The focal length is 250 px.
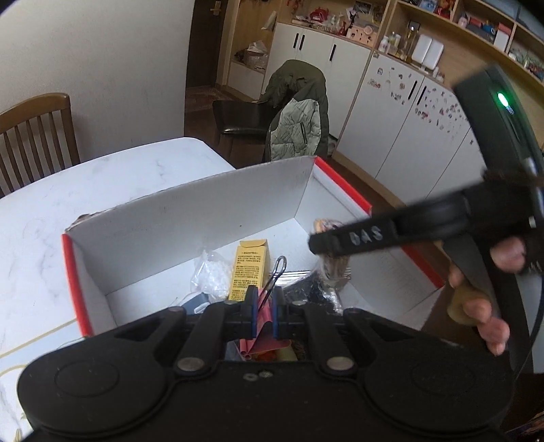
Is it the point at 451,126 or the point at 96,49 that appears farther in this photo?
the point at 451,126

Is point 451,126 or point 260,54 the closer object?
point 451,126

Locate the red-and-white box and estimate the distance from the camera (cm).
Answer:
(190, 221), 24.6 cm

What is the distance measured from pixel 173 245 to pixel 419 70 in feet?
5.73

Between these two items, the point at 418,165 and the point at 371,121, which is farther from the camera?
the point at 371,121

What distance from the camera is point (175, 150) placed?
1.400 feet

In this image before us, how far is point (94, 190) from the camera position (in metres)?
0.33

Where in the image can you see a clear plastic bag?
(212, 275)

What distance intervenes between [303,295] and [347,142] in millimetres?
1837

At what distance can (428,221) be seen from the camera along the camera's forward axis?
0.334 feet

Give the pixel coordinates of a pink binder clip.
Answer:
(261,326)

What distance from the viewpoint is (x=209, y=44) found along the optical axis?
2182 mm

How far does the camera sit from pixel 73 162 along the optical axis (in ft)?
2.44

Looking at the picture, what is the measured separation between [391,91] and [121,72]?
1.57m

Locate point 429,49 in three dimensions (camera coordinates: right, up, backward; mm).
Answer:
(1162, 1311, -1168)

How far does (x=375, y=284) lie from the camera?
0.27 m

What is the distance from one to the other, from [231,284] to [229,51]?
2929 millimetres

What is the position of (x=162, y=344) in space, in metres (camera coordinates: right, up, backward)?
(-0.032, -0.034, -0.068)

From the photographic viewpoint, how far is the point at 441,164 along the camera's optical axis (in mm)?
1300

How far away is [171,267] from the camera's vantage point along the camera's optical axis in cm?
27.5
